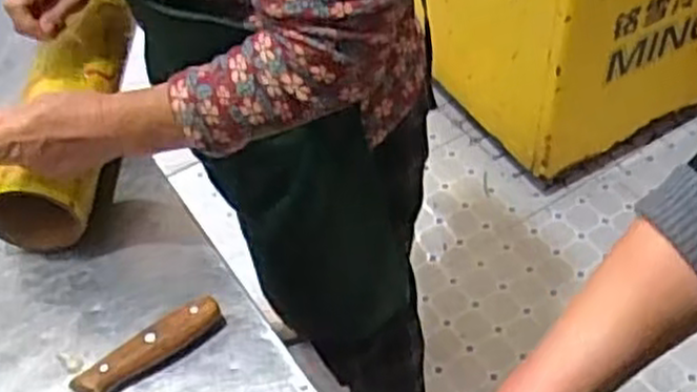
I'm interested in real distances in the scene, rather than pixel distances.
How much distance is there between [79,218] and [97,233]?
3.1 cm

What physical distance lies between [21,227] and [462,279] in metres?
1.029

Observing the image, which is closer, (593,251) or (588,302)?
(588,302)

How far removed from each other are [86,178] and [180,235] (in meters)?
0.103

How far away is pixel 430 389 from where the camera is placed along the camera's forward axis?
1484 millimetres

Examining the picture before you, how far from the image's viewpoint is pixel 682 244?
45.1 centimetres

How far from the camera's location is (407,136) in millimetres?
893

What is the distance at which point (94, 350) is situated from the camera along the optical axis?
0.719 metres

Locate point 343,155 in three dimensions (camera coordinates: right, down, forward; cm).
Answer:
(-0.5, -4.3, 85.2)

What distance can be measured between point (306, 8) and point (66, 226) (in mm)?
337

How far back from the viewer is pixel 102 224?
804 millimetres

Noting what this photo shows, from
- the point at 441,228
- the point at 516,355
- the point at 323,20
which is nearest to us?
the point at 323,20

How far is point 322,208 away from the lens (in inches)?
35.52

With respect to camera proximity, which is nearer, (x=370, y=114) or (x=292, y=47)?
(x=292, y=47)

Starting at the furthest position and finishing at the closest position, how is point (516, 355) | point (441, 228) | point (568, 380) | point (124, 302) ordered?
point (441, 228)
point (516, 355)
point (124, 302)
point (568, 380)

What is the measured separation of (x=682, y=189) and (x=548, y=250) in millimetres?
1222

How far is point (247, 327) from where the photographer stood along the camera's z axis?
718 mm

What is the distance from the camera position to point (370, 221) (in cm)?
93.8

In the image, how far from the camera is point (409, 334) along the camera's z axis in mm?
1138

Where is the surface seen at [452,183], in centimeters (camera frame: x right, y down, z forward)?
(23.2, -2.8, 178.4)

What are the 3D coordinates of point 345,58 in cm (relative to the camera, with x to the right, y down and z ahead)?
(-0.2, -10.5, 61.1)

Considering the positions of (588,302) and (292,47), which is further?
(292,47)

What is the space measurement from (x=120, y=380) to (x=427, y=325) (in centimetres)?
94.7
